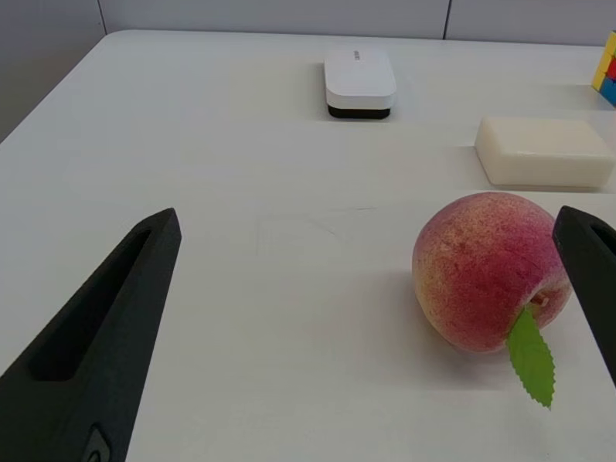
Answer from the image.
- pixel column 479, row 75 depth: 51.1 cm.
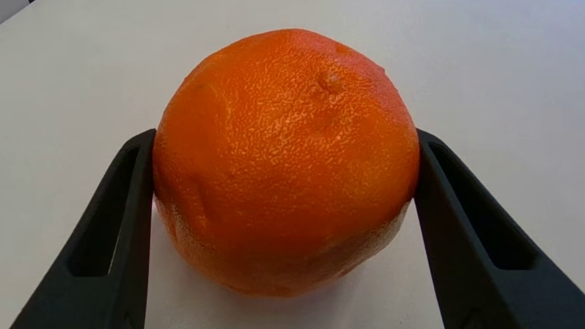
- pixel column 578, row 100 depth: 22.9 cm.
